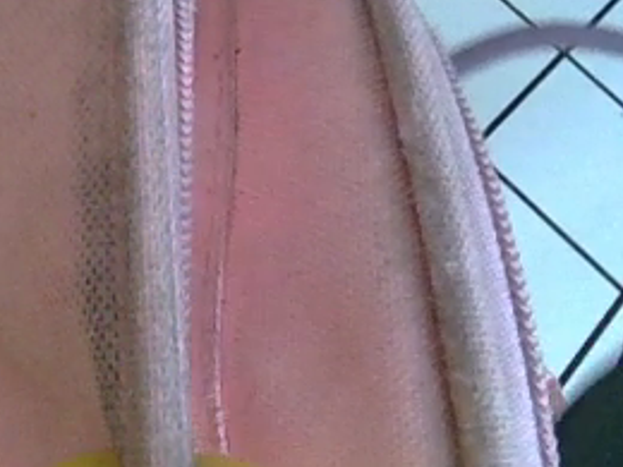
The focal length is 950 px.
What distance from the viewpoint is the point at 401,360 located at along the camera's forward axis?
0.106 meters

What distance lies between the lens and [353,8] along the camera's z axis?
0.121 metres

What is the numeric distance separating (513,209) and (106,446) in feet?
1.377

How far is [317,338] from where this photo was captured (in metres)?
0.108

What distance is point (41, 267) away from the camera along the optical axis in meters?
0.105

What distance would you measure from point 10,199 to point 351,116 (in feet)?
0.139

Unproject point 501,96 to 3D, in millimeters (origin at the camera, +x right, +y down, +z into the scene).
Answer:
(99, -73, 525)

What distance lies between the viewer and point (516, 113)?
1.717 feet

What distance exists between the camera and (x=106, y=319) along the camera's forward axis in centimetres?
9.2

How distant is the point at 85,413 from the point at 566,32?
515 mm

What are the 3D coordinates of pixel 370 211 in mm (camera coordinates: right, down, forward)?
(6, -3, 112)

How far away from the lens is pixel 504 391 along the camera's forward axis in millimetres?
102

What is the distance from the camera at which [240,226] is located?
0.370 ft

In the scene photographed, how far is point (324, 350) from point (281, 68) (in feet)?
0.116

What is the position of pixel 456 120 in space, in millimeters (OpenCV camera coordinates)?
(16, -13, 115)

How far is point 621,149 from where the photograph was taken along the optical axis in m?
0.542

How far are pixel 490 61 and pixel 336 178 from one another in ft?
1.437
